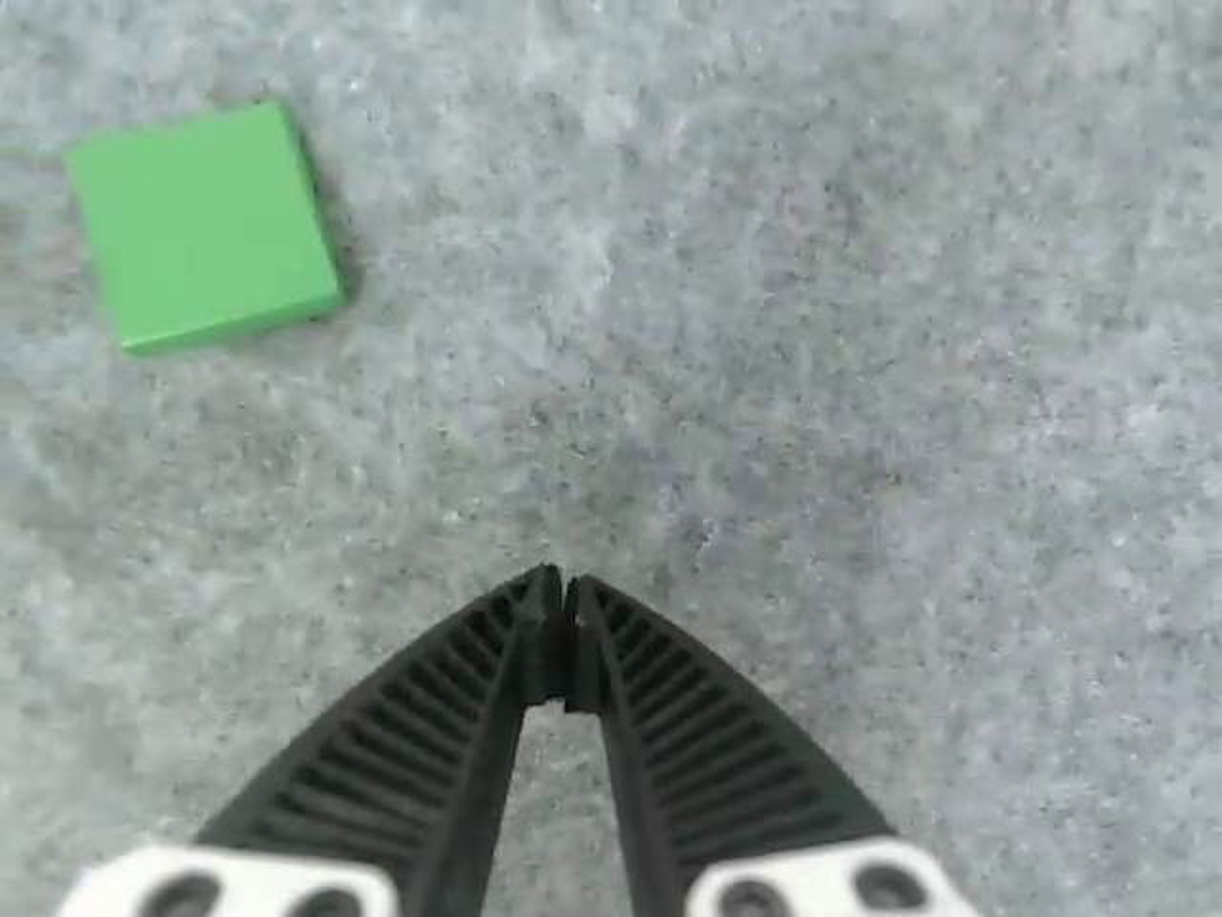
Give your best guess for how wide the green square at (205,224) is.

approx. 3.6 cm

